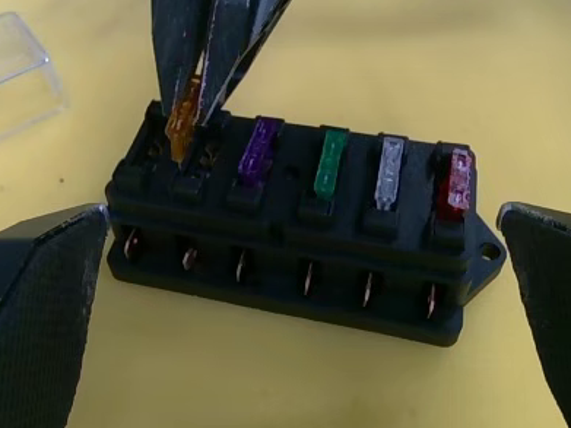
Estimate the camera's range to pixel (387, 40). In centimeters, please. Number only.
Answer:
23.0
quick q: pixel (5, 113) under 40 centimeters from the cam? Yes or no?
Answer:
yes
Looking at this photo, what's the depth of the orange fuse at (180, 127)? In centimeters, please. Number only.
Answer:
13.8
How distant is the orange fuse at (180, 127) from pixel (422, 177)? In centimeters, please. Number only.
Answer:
6.3
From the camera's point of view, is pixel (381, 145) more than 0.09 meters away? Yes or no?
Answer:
yes
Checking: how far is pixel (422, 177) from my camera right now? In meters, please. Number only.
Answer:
0.152
